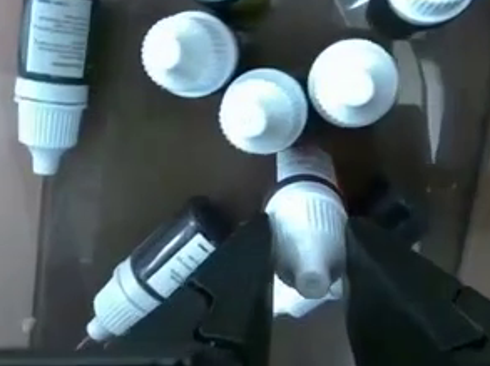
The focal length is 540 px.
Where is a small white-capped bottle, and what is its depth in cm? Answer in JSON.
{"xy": [188, 44], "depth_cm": 9.6}
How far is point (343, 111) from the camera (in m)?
0.10
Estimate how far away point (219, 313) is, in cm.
6.6
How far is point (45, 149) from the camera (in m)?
0.14
